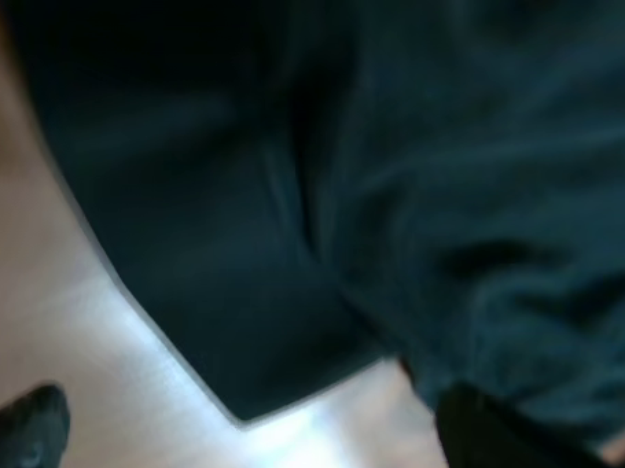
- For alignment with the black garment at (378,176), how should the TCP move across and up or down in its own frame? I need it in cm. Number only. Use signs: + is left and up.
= [-4.6, 2.4]
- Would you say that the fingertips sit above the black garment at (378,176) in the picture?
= no
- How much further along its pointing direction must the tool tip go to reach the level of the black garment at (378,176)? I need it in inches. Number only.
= 3.5
